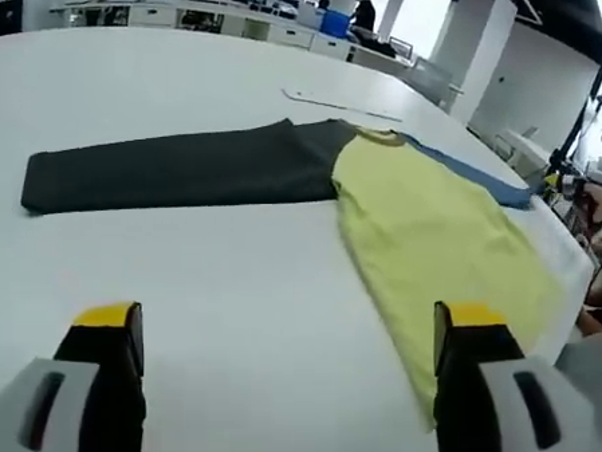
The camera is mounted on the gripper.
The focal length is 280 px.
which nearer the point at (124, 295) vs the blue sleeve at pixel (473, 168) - the point at (124, 295)
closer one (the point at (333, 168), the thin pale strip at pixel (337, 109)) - the point at (333, 168)
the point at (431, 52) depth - 4065 mm
